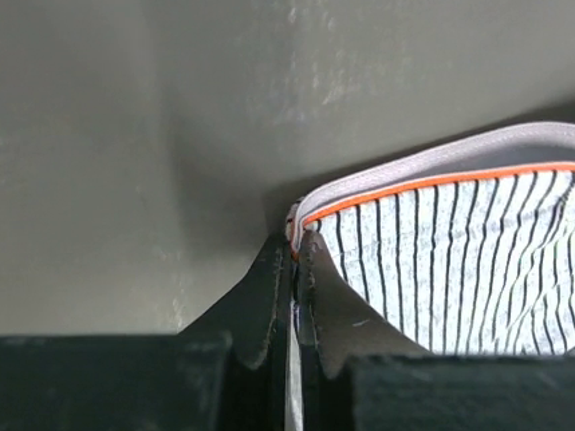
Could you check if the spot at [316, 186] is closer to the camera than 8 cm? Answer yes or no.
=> no
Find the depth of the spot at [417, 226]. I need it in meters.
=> It's roughly 0.166 m from the lens.
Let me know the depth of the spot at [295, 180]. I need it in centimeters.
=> 14.5 cm.
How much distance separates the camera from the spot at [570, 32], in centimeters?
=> Depth: 14.7 cm.
